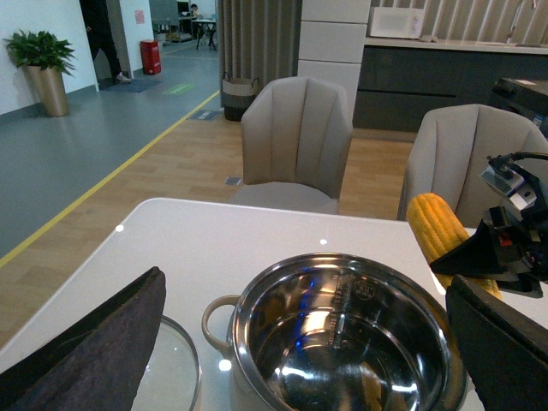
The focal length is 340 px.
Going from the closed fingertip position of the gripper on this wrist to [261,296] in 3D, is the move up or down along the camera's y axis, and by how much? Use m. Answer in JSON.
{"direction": "down", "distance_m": 0.080}

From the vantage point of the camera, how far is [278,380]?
40.9cm

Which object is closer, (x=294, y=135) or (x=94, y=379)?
(x=94, y=379)

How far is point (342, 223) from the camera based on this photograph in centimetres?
79.3

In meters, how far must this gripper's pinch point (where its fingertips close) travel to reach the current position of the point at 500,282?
0.281

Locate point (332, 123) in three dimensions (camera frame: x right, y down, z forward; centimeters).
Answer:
(24.5, -36.1, 141.1)

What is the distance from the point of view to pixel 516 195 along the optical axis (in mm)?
270

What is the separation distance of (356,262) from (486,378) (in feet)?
1.211

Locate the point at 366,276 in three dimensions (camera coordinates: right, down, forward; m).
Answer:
(0.119, 0.084, 0.439)

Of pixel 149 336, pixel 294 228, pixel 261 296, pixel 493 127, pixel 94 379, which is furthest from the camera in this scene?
pixel 493 127

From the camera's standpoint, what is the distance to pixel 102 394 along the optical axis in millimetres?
71

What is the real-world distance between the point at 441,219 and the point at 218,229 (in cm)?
51.3

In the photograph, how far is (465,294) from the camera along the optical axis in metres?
0.092

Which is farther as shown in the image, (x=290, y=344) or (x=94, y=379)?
(x=290, y=344)

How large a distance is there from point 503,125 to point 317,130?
67.8 centimetres

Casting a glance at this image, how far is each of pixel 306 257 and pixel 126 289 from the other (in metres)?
0.372

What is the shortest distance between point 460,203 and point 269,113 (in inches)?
32.86

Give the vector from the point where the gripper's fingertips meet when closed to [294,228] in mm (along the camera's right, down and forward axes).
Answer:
(38, 17, 671)

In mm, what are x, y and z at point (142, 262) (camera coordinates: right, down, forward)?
(-253, 99, 660)

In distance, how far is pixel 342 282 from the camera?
44.5 cm

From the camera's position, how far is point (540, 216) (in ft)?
0.836

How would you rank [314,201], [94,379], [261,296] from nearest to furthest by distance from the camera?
[94,379]
[261,296]
[314,201]

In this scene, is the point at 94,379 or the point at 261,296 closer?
the point at 94,379

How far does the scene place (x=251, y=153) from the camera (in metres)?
1.527

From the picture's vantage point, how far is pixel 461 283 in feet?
0.310

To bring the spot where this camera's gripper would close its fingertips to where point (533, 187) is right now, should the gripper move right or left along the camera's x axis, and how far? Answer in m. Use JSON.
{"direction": "right", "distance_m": 0.193}

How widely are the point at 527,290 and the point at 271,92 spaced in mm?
1328
